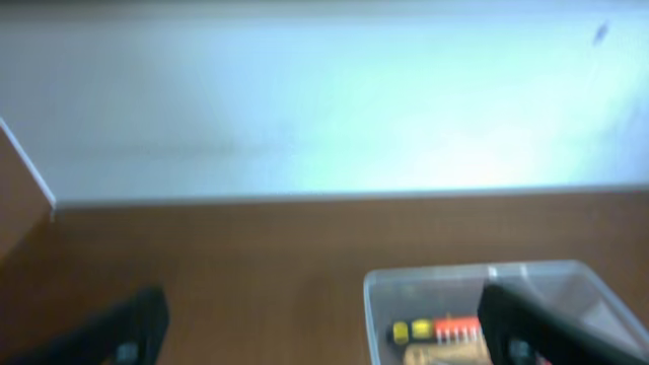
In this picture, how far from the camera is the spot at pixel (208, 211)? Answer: roughly 68.4 centimeters
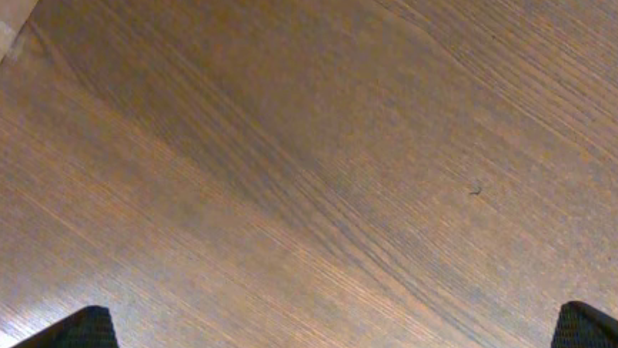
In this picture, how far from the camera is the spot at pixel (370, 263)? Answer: roughly 34.9 centimeters
